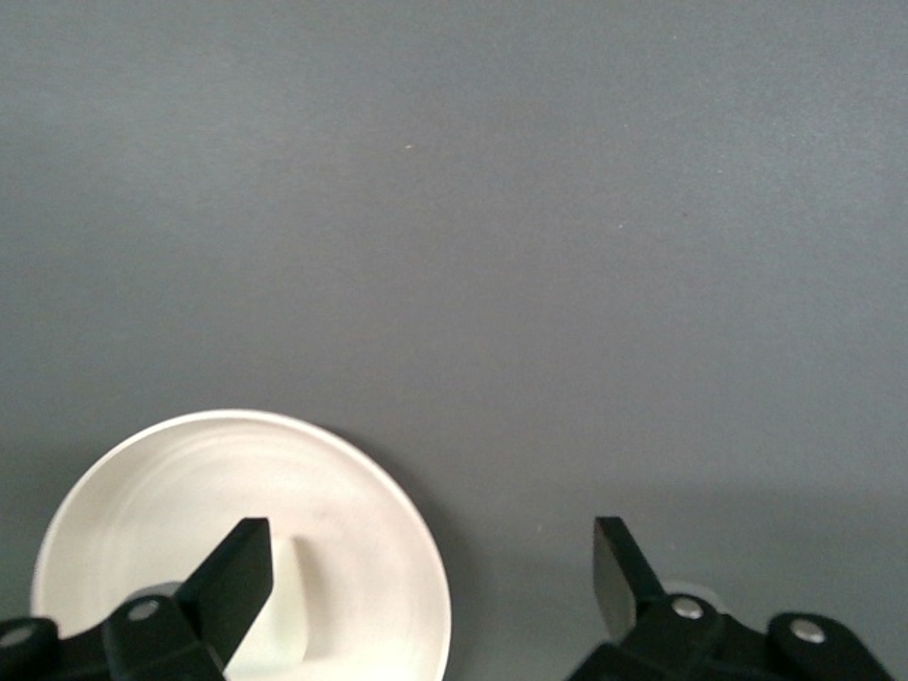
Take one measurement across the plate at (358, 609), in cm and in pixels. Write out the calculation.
Actual span ≈ 18.9 cm
Edges: (41, 545), (434, 545)
Span in pixels = 434 - 41 = 393 px
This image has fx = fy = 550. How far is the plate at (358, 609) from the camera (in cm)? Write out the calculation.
Distance from the camera = focal length · actual span / span in pixels = 550 · 18.9 / 393 = 26.5 cm
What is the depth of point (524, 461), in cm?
27.8
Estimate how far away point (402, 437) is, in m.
0.28
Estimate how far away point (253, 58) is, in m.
0.27
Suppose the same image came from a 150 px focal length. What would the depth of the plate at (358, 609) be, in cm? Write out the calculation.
Distance from the camera = focal length · actual span / span in pixels = 150 · 18.9 / 393 = 7.2 cm
